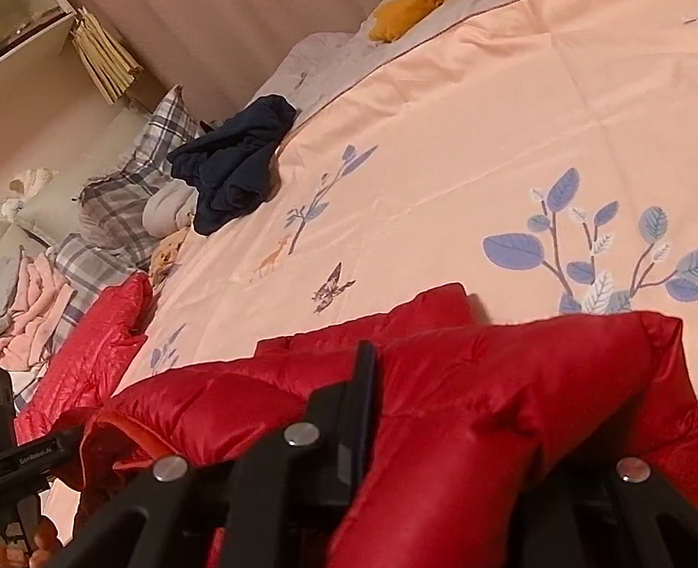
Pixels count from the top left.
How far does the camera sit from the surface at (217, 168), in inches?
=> 31.7 inches
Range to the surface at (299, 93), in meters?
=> 1.075 meters
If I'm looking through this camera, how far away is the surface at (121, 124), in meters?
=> 1.566 meters
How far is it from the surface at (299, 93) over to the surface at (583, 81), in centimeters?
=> 88.5 centimeters
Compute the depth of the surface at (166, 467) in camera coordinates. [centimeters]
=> 7.4 centimeters
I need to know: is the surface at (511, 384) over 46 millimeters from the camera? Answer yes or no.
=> yes
